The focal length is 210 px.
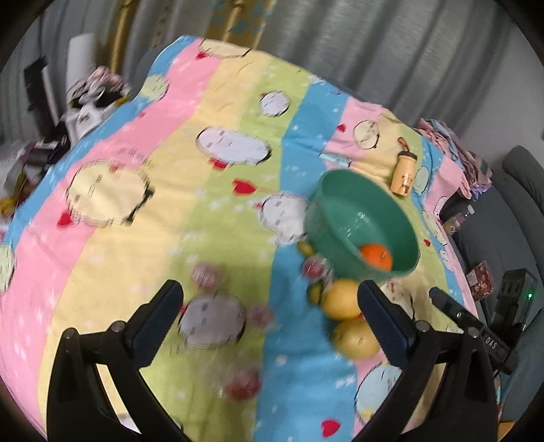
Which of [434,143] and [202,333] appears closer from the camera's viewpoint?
[202,333]

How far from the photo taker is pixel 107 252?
191 millimetres

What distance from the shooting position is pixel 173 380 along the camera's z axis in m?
0.14

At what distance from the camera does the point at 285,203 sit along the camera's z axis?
14.04 inches

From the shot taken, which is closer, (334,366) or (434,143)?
(334,366)

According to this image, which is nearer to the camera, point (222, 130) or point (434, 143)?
point (222, 130)

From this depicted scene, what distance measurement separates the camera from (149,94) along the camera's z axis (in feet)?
1.34

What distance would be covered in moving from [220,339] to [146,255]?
0.13 meters

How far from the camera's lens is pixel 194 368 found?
15.3 cm

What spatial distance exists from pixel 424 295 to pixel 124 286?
494 millimetres

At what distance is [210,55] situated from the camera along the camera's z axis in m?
0.41

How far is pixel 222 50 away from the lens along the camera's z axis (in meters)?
0.42

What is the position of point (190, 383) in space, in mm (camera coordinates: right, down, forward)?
(-77, 151, 140)

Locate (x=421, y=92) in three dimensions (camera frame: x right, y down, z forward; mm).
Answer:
(834, -729, 778)

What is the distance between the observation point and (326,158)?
22.35 inches

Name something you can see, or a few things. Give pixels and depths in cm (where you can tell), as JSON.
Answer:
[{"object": "grey sofa", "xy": [524, 190]}, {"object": "small yellow bottle", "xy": [403, 175], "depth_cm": 52.4}, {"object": "orange", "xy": [376, 256], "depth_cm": 27.4}, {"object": "green bowl", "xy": [354, 211], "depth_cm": 38.9}]

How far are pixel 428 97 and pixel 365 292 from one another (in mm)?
1335

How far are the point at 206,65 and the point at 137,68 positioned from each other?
220mm
